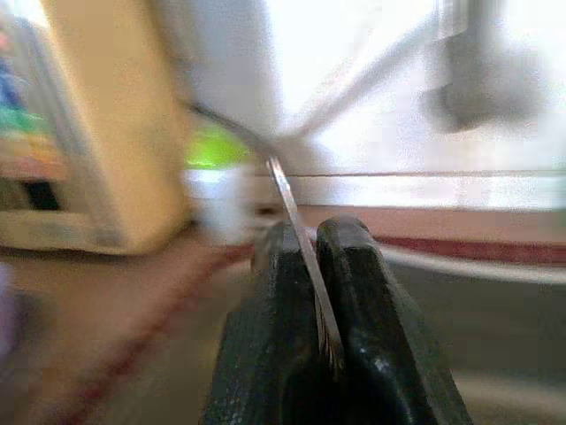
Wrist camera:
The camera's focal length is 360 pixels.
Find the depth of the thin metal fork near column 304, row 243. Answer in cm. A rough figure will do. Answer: About 8 cm.
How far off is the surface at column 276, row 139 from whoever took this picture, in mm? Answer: It's 393 mm away.
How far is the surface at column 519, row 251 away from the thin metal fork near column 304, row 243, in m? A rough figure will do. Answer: They're about 0.30 m apart.
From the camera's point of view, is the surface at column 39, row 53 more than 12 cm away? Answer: yes
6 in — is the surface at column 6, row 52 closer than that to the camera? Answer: no
